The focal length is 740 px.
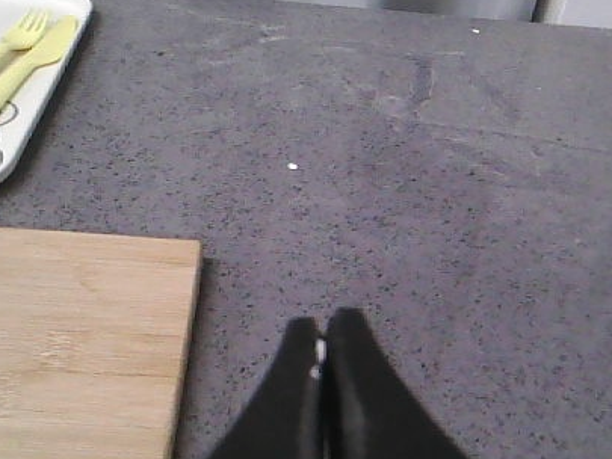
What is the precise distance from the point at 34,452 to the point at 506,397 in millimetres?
201

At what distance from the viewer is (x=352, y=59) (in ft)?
1.898

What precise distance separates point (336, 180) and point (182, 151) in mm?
98

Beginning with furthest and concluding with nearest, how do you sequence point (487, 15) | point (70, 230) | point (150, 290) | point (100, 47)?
point (487, 15) > point (100, 47) > point (70, 230) > point (150, 290)

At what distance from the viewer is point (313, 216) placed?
43.0 centimetres

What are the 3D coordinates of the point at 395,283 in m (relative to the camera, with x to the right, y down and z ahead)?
(0.047, 0.028, 0.395)

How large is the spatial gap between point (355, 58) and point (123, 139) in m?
0.208

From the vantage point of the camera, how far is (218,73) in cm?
54.2

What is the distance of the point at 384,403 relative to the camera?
0.087 m

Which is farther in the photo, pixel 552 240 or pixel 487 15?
pixel 487 15

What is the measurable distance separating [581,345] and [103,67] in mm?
366

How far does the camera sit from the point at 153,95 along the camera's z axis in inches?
20.10

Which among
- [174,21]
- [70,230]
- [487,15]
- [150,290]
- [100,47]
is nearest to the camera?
[150,290]

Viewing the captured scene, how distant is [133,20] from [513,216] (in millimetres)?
340

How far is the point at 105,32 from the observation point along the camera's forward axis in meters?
0.571

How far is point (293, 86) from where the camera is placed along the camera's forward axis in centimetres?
53.8

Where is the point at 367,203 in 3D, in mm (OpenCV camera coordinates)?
(37, -16, 443)

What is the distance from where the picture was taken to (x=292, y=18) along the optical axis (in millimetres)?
622

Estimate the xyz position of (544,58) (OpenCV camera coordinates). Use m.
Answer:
(0.199, -0.143, 0.609)

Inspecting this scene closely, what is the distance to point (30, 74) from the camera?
50.5 centimetres

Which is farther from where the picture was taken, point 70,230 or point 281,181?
point 281,181

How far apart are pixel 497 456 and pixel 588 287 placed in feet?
0.417

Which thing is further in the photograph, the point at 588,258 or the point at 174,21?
the point at 174,21
